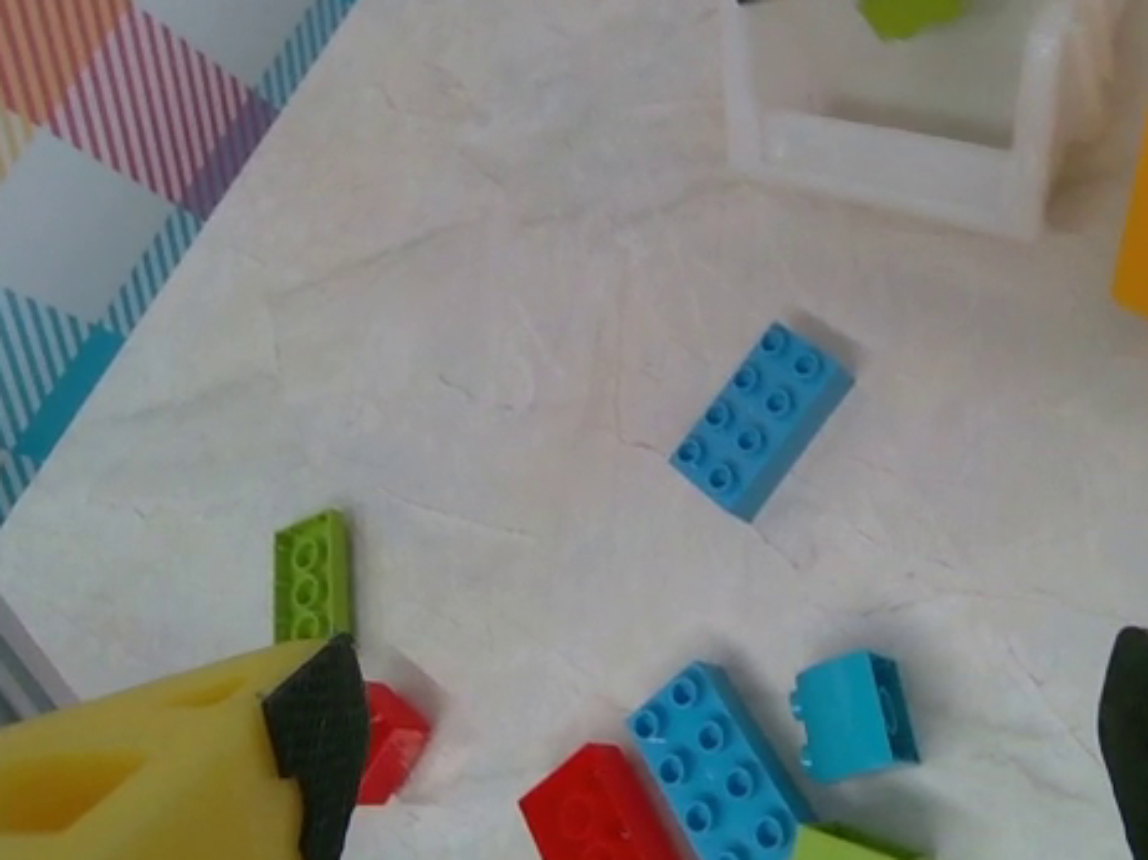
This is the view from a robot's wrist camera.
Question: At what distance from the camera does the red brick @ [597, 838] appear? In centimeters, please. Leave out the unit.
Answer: 30.0

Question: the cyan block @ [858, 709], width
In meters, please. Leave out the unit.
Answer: 0.031

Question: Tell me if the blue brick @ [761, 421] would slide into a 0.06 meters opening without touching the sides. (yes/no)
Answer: Yes.

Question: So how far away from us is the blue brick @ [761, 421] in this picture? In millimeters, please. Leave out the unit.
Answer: 337

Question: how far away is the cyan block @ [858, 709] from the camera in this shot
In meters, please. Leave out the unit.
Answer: 0.274

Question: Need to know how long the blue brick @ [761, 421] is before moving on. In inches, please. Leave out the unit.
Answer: 2.5

